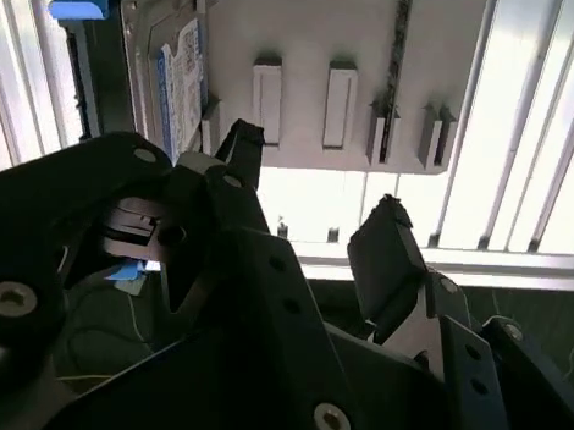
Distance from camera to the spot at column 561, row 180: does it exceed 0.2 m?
yes
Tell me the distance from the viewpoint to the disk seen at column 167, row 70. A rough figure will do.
approx. 0.21 m
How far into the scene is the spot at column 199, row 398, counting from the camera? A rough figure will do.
approx. 0.07 m
